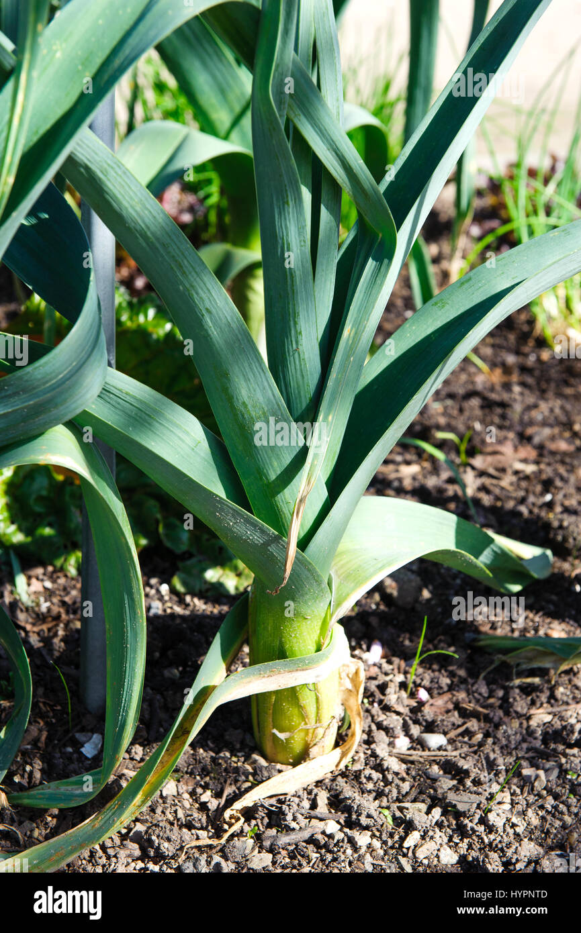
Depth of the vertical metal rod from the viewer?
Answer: about 858 mm
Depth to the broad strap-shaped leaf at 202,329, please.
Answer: about 729 mm
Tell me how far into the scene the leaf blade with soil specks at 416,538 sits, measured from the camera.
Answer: about 837 mm
